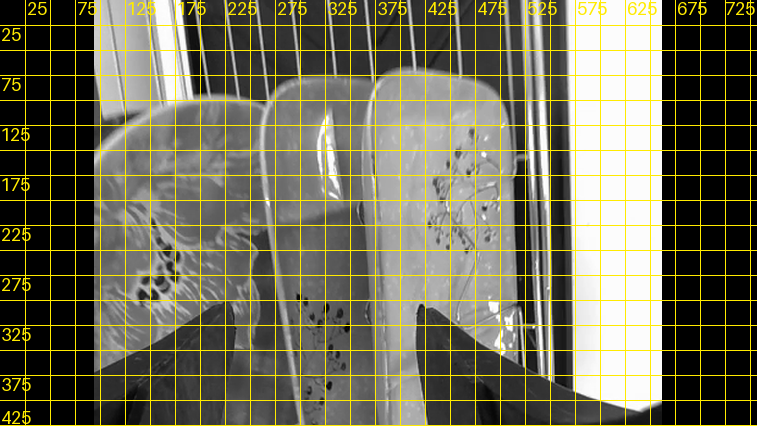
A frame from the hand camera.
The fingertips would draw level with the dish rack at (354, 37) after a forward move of 27.6 cm.
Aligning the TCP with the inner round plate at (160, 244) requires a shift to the left.
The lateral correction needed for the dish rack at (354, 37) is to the right.
